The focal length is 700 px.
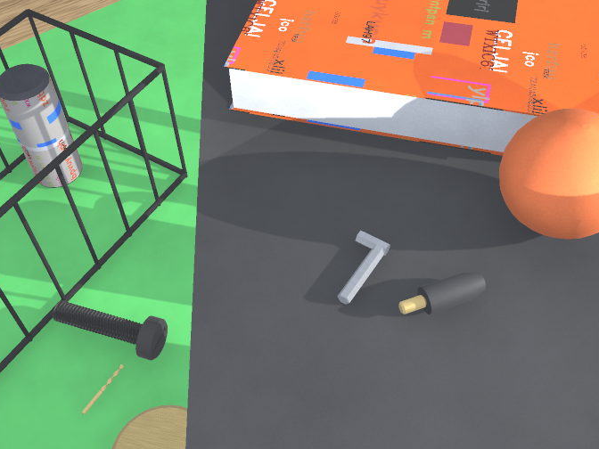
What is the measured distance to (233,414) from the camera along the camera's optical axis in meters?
0.275

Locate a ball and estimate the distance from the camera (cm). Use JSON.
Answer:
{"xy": [569, 174], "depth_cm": 28.5}

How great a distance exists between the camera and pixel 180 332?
0.651m

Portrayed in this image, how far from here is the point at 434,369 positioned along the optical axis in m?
0.286

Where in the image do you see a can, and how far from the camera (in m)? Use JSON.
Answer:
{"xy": [37, 120], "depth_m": 0.687}

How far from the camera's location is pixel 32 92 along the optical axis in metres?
0.665

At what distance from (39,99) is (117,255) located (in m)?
0.170

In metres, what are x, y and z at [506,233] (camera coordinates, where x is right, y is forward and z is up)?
(0.095, 0.328, -0.004)

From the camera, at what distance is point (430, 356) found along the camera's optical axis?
11.38 inches

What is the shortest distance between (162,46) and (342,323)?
2.314ft

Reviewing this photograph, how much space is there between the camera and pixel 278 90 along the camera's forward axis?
1.199ft

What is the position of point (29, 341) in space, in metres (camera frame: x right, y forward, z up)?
(-0.249, 0.643, -0.108)

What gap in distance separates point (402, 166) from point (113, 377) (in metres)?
0.380

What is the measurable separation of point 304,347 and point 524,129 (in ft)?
0.435

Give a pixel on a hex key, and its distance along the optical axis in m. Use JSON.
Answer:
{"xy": [365, 266], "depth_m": 0.311}

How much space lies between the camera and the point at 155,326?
61.2 cm

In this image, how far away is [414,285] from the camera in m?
0.311
